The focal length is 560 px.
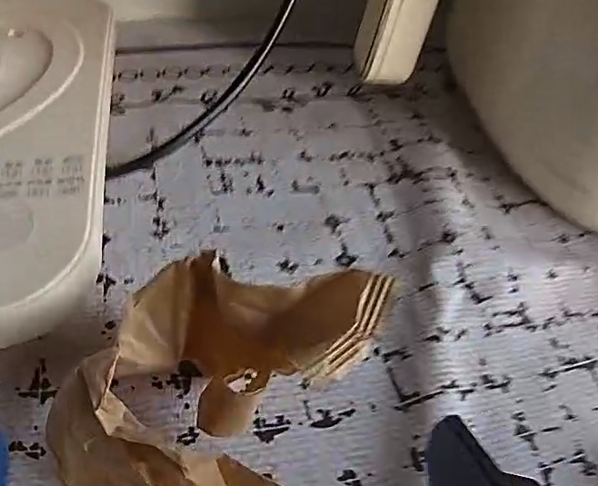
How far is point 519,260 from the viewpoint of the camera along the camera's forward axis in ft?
0.729

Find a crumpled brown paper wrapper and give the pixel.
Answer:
[205, 408]

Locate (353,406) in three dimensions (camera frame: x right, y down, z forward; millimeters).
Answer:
(18, 50, 168)

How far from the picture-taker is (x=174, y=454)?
4.60 inches

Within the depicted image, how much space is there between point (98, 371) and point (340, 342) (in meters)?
0.055

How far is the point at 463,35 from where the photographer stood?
0.283 meters

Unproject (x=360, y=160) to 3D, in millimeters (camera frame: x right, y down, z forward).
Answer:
(28, -38, 252)

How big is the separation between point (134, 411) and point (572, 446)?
0.146 m

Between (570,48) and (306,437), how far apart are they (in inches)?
7.16

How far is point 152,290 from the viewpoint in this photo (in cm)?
14.0

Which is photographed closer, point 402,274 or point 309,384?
point 309,384

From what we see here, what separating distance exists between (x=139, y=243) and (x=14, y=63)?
0.114 meters

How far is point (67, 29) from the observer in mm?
252

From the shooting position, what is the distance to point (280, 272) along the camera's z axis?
0.659 ft

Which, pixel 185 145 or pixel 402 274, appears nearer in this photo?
pixel 402 274

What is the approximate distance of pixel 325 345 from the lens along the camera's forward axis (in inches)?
4.81

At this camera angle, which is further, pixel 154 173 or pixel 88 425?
pixel 154 173

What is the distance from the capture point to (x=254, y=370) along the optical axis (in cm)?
13.3
